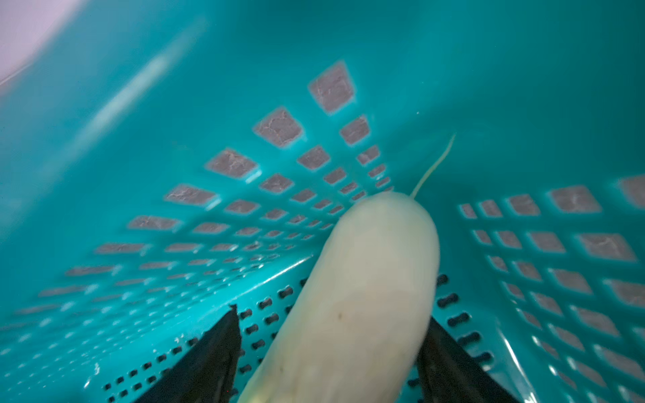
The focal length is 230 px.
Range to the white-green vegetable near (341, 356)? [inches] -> Around 3 inches.
